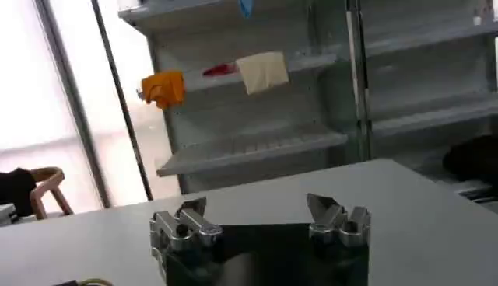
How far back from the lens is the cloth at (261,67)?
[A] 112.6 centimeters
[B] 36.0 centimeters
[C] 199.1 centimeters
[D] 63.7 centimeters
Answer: A
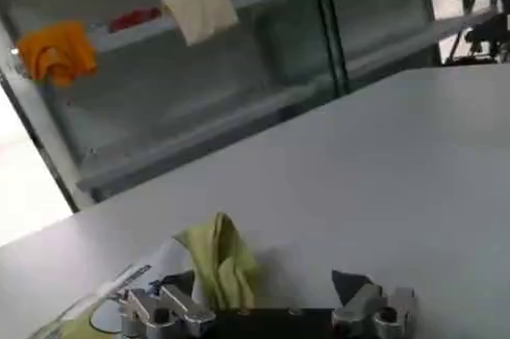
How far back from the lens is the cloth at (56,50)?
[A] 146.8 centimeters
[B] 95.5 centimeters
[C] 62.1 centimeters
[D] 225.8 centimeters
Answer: B
